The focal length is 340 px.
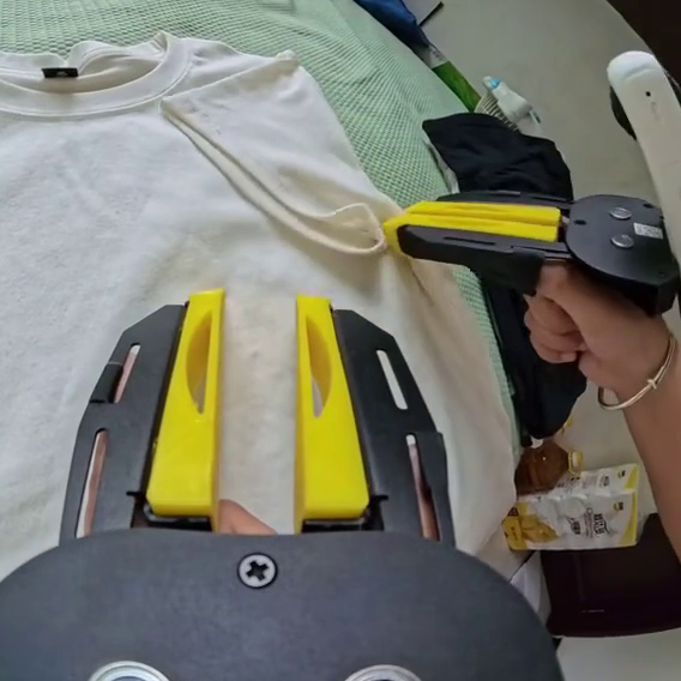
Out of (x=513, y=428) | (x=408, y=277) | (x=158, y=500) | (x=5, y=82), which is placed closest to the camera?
(x=158, y=500)

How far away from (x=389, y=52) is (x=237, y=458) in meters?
0.887

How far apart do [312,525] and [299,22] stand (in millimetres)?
641

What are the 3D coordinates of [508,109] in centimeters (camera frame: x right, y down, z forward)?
(43.5, -52.6, 64.9)

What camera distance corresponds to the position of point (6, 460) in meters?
0.090

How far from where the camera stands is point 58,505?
0.102m

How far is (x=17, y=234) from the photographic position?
0.108 metres

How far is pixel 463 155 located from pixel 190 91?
0.355 metres

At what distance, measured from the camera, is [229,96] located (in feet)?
0.701

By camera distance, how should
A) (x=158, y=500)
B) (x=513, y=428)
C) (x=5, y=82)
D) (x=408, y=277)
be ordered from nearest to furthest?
(x=158, y=500)
(x=5, y=82)
(x=408, y=277)
(x=513, y=428)

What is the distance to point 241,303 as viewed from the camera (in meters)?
0.185

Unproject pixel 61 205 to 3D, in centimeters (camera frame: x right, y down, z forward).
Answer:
(-14.4, -7.0, 12.6)

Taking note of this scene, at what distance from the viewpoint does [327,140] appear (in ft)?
0.849

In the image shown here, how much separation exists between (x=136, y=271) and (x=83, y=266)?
1.10 inches

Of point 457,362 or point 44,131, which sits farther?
point 457,362

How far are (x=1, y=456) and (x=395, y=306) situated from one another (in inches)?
10.58

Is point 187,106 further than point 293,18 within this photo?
No

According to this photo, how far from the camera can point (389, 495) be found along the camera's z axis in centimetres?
7.1

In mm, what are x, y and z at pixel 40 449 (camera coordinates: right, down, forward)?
(-126, 51, 102)

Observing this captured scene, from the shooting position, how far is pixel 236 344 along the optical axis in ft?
0.580

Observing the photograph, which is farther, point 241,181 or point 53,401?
point 241,181

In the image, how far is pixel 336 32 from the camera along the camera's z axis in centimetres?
46.3

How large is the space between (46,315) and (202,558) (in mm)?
139
